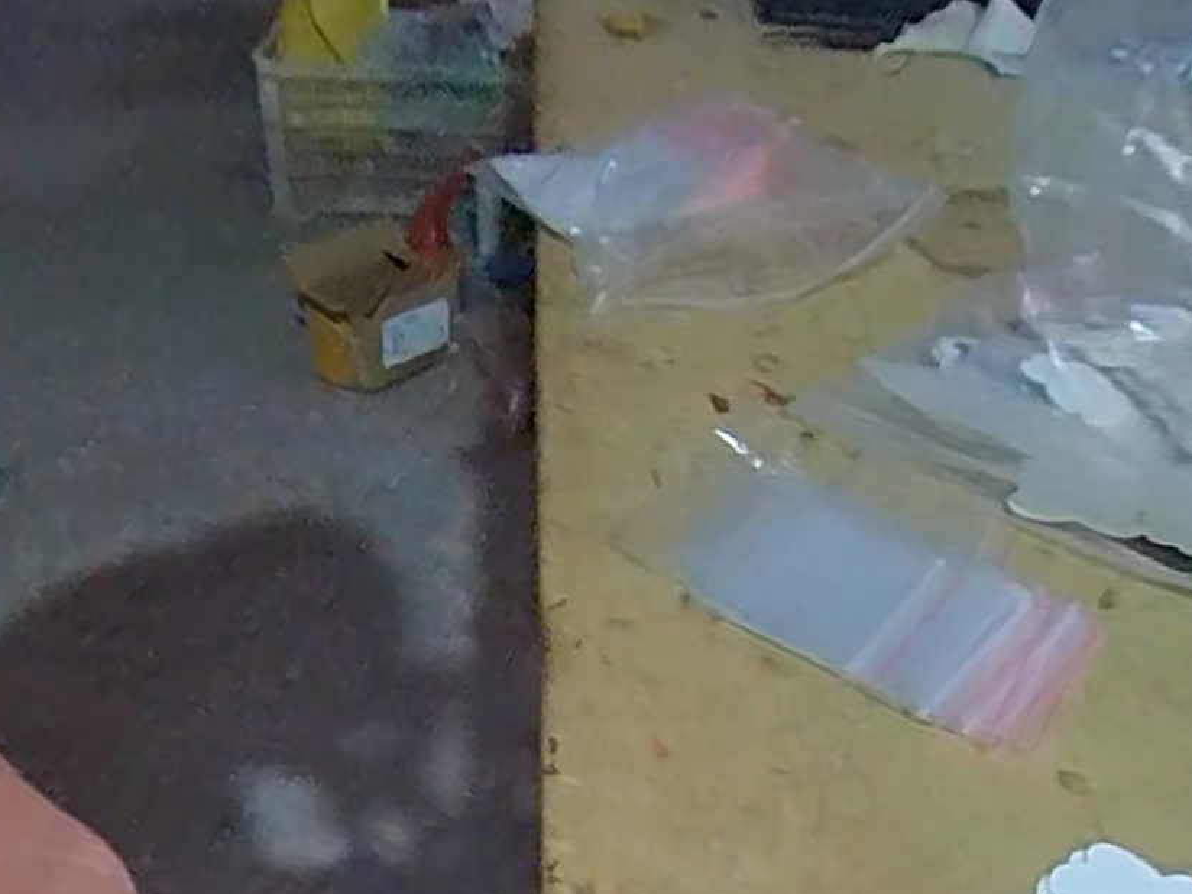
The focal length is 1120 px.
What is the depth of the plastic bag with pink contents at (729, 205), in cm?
60.7
